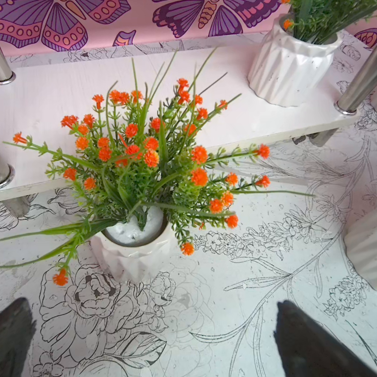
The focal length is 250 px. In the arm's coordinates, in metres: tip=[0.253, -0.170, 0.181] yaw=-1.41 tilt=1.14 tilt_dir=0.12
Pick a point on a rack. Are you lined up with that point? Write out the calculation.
Rack: at (99, 85)
Going straight down, the gripper lands at: (137, 353)
Error right in the image ≈ -0.069 m
Error up in the image ≈ 0.289 m
Image right, in the arm's axes = (cos(yaw), sin(yaw)) = (cos(-1.41), sin(-1.41)) = (0.160, -0.987)
Image up, in the arm's axes = (-sin(yaw), cos(yaw)) = (0.987, 0.160)
Move = error right · image right + error up · image up = -0.069 · (0.160, -0.987) + 0.289 · (0.987, 0.160) = (0.274, 0.114) m
Target = tip + move = (0.253, -0.170) + (0.274, 0.114) = (0.527, -0.056) m
Length of the move = √(0.274² + 0.114²) = 0.297 m
Lined up (within 0.02 m)? 0.297 ≥ 0.02, so no
